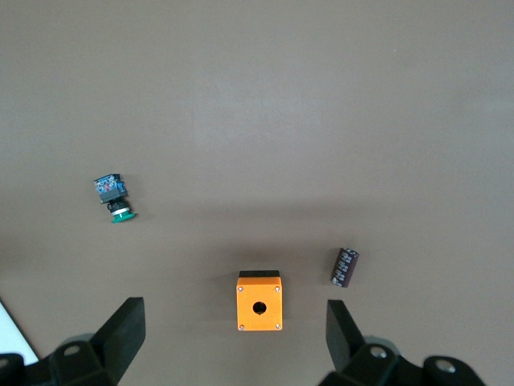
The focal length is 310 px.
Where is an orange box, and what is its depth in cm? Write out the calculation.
Location: (259, 287)
Edges: (258, 271), (260, 330)
Apparent span = √((260 - 258)² + (330 - 271)²) = 59 px
Physical span ≈ 9.4 cm
Depth = focal length × physical span / apparent span = 310 × 9.4 / 59 = 49.4 cm
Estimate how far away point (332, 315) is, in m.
0.134
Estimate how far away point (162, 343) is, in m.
0.574
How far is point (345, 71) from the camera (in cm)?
50.5
